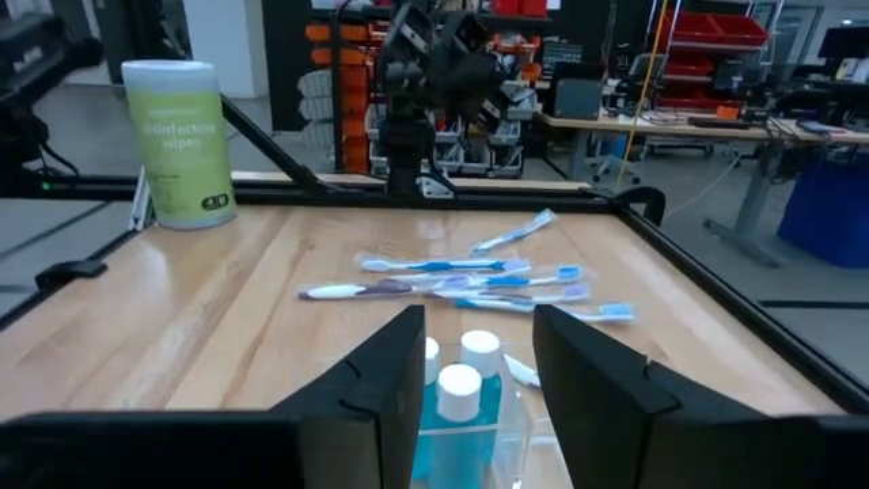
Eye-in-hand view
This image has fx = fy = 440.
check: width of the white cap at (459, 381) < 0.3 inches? nope
